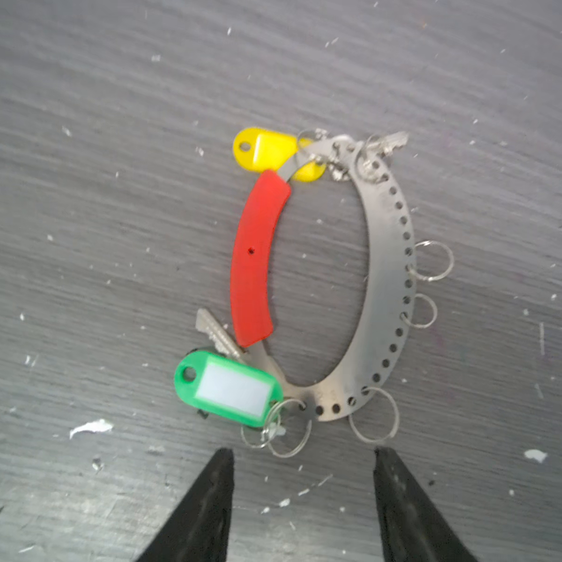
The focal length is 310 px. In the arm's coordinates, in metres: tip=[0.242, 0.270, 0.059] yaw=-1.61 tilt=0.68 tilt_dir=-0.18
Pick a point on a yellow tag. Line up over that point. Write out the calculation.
Yellow tag: pixel (263, 149)
Spot straight below the gripper: (291, 424)
Error right in the image ≈ -0.016 m
Error up in the image ≈ 0.126 m
Image right, in the arm's axes = (cos(yaw), sin(yaw)) = (cos(-1.61), sin(-1.61)) = (-0.039, -0.999)
Image up, in the arm's axes = (-sin(yaw), cos(yaw)) = (0.999, -0.039)
Move = error right * image right + error up * image up = -0.016 * (-0.039, -0.999) + 0.126 * (0.999, -0.039) = (0.126, 0.011) m
Target = tip + move = (0.242, 0.270) + (0.126, 0.011) = (0.368, 0.281) m
Length of the move = sqrt(0.126^2 + 0.011^2) = 0.126 m
Lined up before moving (within 0.02 m)? 0.126 >= 0.02, so no
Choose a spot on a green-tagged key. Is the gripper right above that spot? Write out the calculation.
Green-tagged key: pixel (222, 387)
Spot straight below the gripper: (291, 424)
Error right in the image ≈ -0.032 m
Error up in the image ≈ 0.016 m
Image right, in the arm's axes = (cos(yaw), sin(yaw)) = (cos(-1.61), sin(-1.61)) = (-0.039, -0.999)
Image up, in the arm's axes = (-sin(yaw), cos(yaw)) = (0.999, -0.039)
Move = error right * image right + error up * image up = -0.032 * (-0.039, -0.999) + 0.016 * (0.999, -0.039) = (0.017, 0.031) m
Target = tip + move = (0.242, 0.270) + (0.017, 0.031) = (0.259, 0.301) m
Length of the move = sqrt(0.017^2 + 0.031^2) = 0.035 m
Lined up (within 0.02 m)? 0.035 >= 0.02, so no
